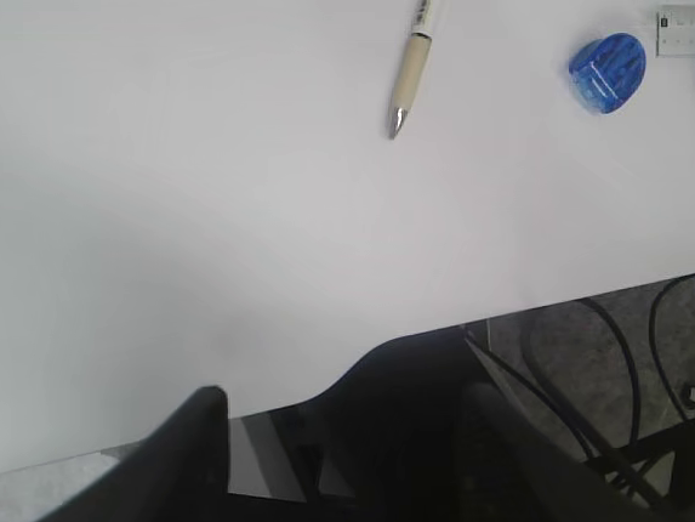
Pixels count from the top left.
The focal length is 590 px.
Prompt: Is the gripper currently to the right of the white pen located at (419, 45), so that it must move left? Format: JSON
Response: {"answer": false}

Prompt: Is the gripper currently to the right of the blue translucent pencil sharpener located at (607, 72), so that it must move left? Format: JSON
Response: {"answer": false}

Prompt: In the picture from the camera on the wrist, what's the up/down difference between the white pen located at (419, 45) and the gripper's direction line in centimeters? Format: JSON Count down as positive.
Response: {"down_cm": -7.1}

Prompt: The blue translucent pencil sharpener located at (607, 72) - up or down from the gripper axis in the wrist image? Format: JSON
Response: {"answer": "up"}

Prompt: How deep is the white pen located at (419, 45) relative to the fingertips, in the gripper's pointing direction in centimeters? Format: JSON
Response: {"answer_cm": 23.5}

